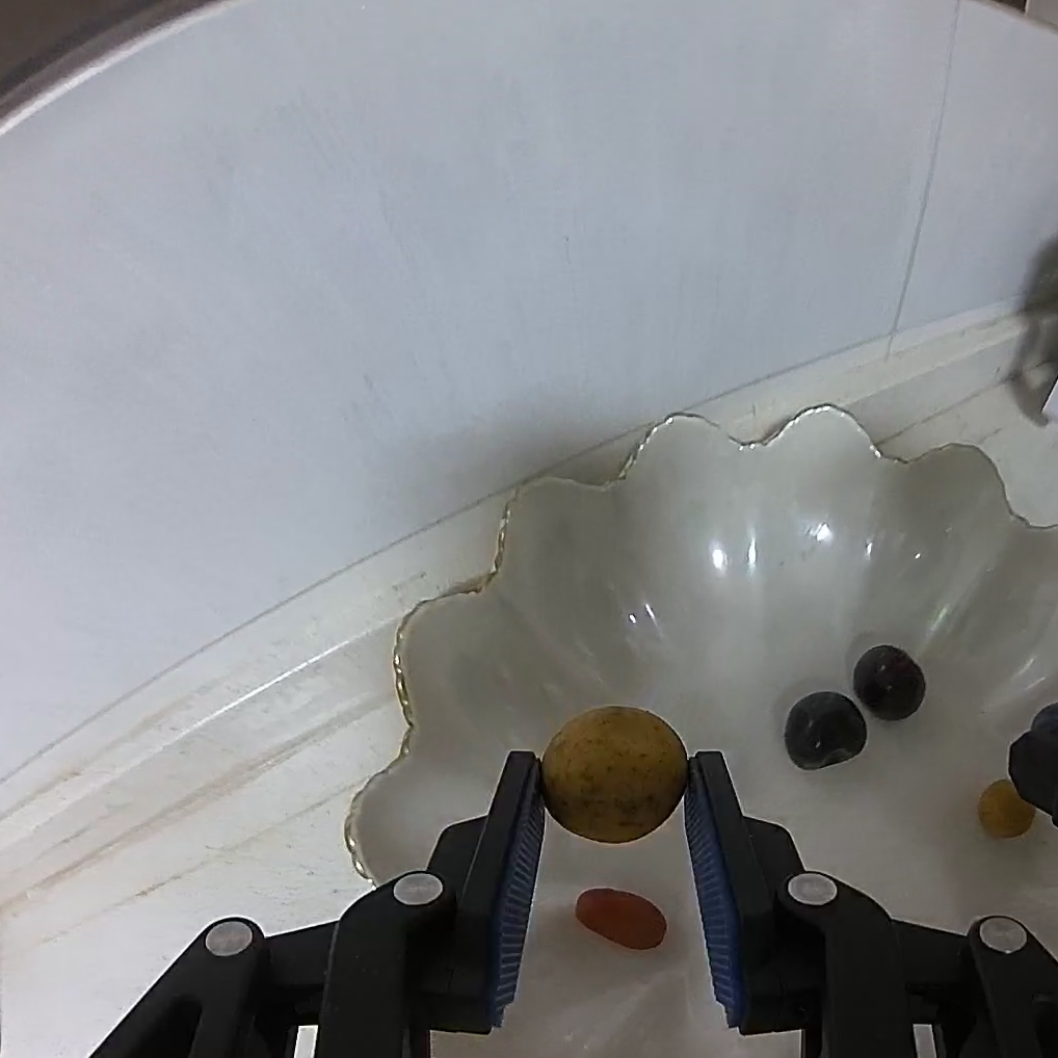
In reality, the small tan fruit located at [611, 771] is 26 mm wide.
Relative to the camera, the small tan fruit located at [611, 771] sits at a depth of 108 mm.
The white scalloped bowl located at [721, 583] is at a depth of 251 mm.
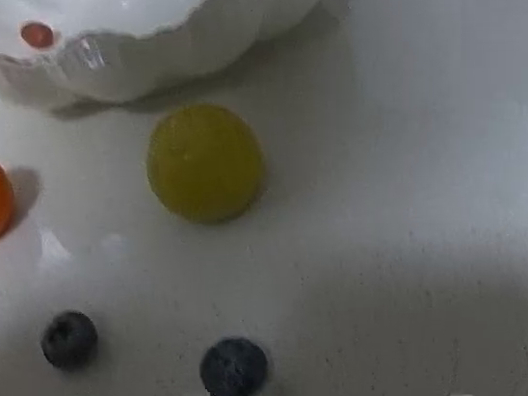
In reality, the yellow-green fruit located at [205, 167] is 47 mm wide.
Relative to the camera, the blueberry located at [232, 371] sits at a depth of 189 mm.
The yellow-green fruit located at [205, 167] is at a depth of 224 mm.
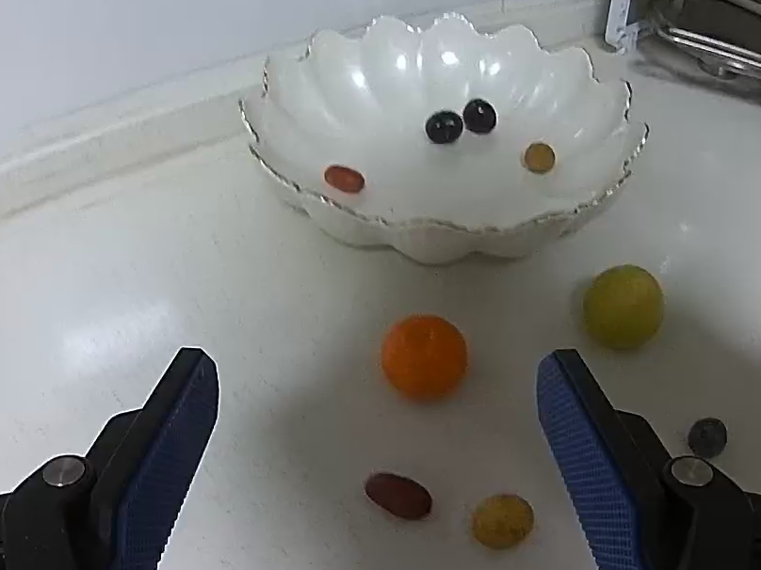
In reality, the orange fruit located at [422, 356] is 44 mm wide.
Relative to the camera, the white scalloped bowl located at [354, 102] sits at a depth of 488 mm.
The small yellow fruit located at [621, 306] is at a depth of 295 mm.
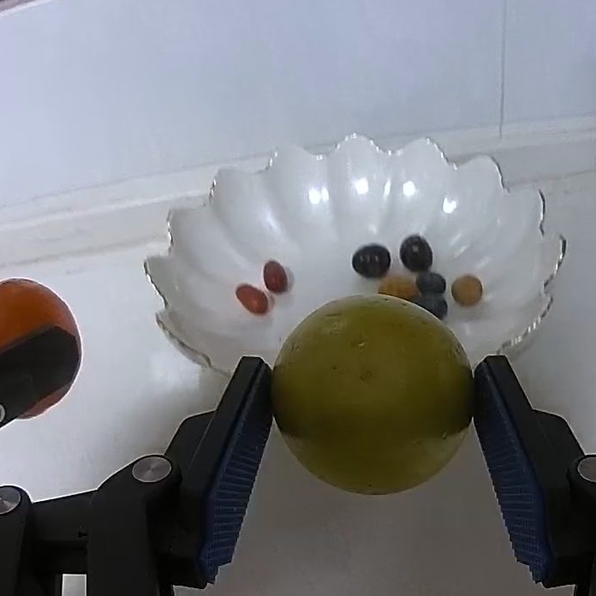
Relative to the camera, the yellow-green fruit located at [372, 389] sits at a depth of 103 mm.
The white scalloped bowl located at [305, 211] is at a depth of 461 mm.
